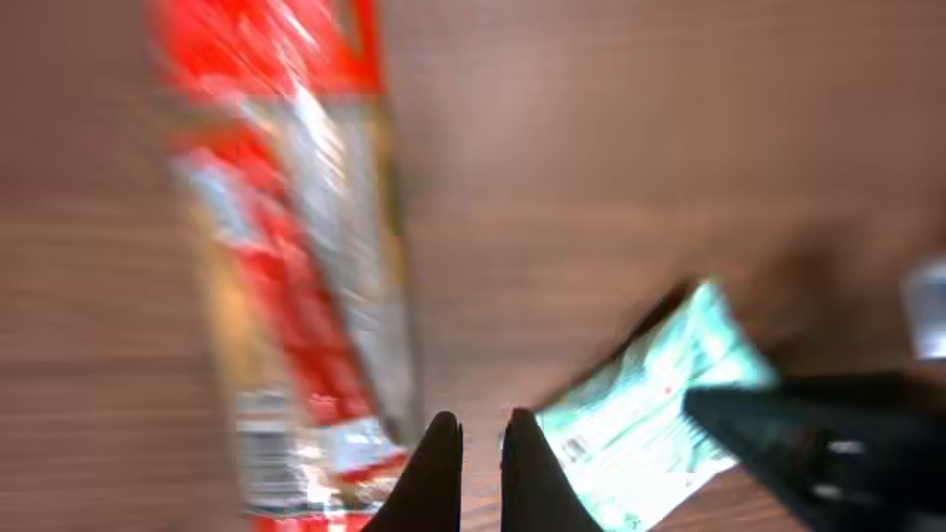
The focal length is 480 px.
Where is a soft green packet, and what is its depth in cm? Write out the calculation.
Pixel: (639, 457)
Edges: (621, 358), (713, 475)
Apparent span = sqrt((713 - 621)**2 + (475 - 358)**2) = 149 px
Physical span ~ 7.7 cm
Depth = focal length * physical span / apparent span = 480 * 7.7 / 149 = 24.8 cm
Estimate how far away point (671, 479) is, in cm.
24.0
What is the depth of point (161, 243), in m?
0.210
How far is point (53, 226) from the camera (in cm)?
20.3
